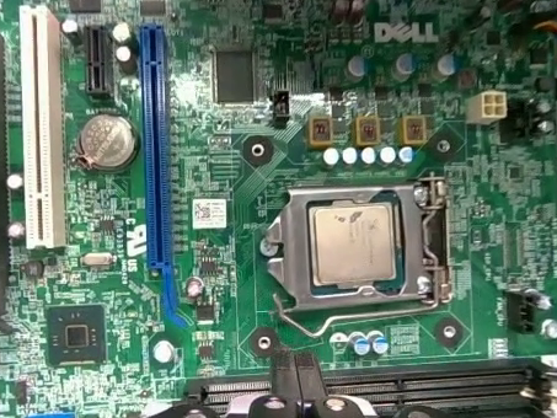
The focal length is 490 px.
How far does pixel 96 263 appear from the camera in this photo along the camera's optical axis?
18.5cm

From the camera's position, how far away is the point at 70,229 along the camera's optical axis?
187 mm

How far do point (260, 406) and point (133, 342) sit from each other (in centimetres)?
9.1

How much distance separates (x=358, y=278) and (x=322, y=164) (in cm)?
4.7

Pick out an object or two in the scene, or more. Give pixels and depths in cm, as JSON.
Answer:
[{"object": "cpu", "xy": [354, 241], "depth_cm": 19.1}]

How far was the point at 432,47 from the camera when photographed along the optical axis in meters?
0.201

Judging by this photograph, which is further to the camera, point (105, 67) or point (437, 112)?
point (437, 112)

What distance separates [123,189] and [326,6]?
109mm

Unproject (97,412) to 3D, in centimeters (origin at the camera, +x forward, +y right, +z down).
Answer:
(18.7, -7.1, 8.0)

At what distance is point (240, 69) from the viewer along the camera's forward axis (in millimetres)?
194

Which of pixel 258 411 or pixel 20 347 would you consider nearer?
pixel 258 411

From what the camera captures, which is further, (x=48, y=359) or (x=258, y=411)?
(x=48, y=359)

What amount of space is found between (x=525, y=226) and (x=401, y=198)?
56mm

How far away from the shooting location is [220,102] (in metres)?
0.193

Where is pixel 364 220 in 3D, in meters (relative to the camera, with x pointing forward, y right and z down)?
(0.191, 0.034, 0.005)

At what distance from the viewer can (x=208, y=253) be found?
19.1cm

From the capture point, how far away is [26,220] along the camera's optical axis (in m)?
0.171

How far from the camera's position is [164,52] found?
184 millimetres
